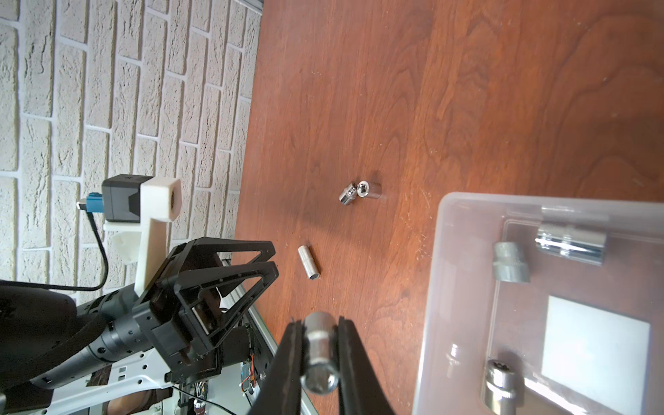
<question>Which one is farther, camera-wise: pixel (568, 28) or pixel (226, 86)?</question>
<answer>Pixel (226, 86) is the more distant one.</answer>
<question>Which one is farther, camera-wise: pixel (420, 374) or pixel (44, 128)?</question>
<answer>Pixel (44, 128) is the more distant one.</answer>
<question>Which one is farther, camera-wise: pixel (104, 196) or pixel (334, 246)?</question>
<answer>Pixel (334, 246) is the more distant one.</answer>
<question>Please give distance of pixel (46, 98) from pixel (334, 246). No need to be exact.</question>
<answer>Estimated: 692 mm.</answer>
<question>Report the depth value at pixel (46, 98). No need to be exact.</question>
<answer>Pixel (46, 98) sits about 500 mm away.</answer>
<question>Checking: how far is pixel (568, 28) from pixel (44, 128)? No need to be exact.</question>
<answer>roughly 834 mm</answer>
